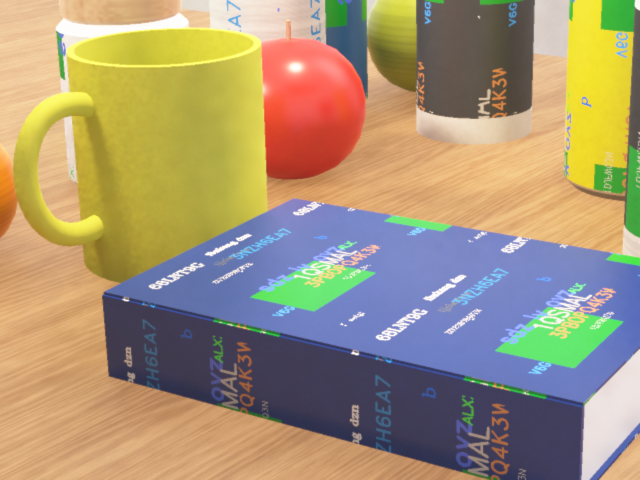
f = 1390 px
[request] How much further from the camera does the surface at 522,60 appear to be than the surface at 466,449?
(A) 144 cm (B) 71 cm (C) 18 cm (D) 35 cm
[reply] D
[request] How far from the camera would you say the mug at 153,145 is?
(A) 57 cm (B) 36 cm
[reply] A
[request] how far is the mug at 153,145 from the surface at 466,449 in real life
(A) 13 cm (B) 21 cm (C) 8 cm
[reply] B
